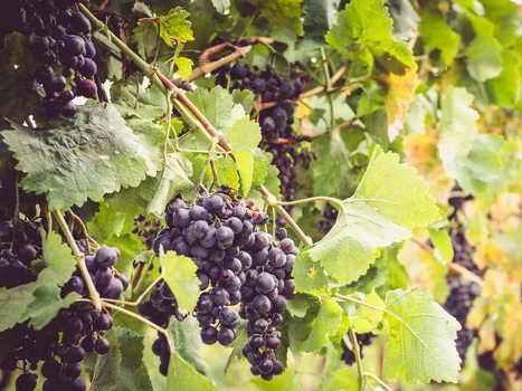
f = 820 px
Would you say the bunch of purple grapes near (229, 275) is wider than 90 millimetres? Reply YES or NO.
YES
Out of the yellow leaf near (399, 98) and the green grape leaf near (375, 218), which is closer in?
The green grape leaf is closer.
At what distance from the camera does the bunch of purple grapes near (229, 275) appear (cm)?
Around 72.2 centimetres.
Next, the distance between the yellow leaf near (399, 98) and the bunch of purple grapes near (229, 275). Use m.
~0.395 metres
